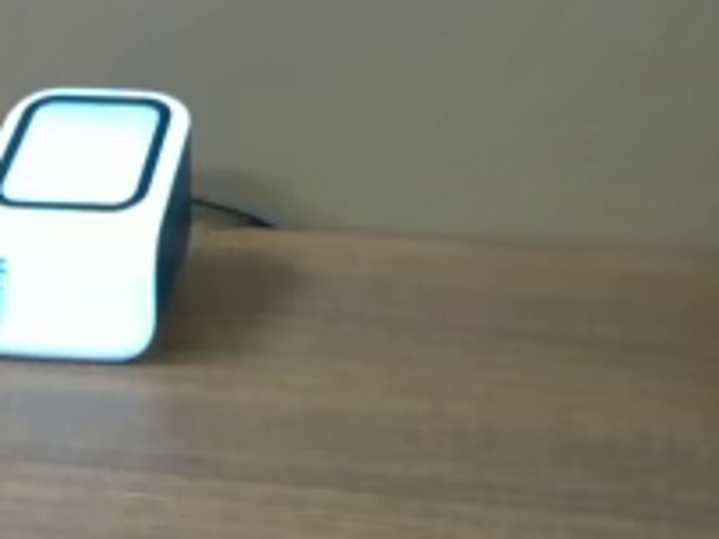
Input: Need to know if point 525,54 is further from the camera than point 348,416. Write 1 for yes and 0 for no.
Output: 1
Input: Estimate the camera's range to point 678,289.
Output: 0.579 m
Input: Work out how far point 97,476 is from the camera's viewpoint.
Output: 0.433 m
